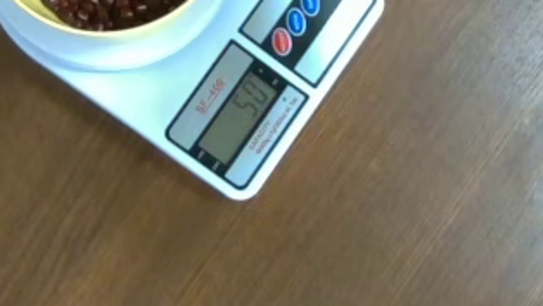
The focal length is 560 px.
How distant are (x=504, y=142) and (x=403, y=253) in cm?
9.2

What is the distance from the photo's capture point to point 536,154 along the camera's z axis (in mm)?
356

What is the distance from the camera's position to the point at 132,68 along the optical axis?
0.306 m

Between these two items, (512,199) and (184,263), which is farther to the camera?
(512,199)

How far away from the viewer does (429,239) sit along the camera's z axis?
0.341 metres

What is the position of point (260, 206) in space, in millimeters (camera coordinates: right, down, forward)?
(-7, 32, 333)

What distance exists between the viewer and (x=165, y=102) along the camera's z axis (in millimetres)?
312

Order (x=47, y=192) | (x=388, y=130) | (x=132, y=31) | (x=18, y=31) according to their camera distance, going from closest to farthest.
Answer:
(x=132, y=31) → (x=18, y=31) → (x=47, y=192) → (x=388, y=130)

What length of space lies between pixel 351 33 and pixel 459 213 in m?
0.124

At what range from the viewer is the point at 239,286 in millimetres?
325

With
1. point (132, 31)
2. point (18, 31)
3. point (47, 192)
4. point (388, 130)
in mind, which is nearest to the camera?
point (132, 31)

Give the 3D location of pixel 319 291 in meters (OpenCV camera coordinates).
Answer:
(0.027, 0.081, 0.329)

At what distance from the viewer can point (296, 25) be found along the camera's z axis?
0.330 m

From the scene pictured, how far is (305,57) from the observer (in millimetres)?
330

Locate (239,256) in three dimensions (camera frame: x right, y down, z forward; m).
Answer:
(-0.019, 0.061, 0.327)

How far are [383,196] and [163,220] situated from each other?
131mm

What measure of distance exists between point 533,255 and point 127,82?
25.9cm

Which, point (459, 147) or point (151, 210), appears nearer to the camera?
point (151, 210)

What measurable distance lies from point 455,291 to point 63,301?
230 millimetres

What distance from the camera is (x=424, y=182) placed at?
1.134ft

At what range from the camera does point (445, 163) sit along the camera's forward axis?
13.73 inches

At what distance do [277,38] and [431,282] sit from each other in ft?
0.553

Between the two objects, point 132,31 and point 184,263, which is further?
point 184,263
